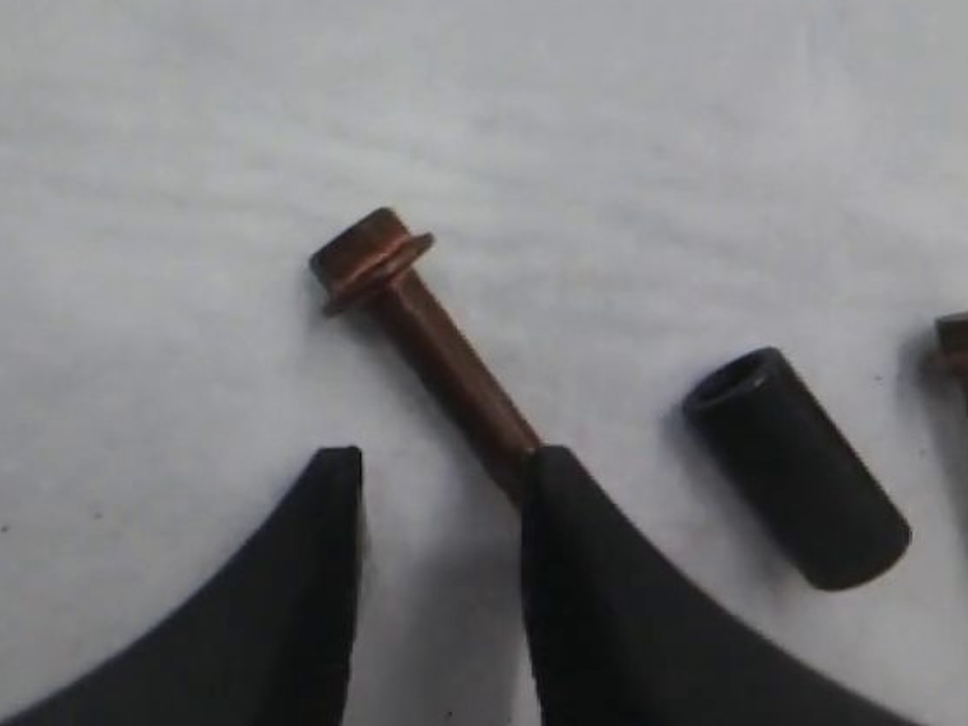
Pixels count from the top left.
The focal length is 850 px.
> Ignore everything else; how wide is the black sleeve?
approx. 1.8cm
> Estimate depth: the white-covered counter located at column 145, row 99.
approx. 13.0cm
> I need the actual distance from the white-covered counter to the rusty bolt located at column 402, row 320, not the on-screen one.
approx. 5.2cm
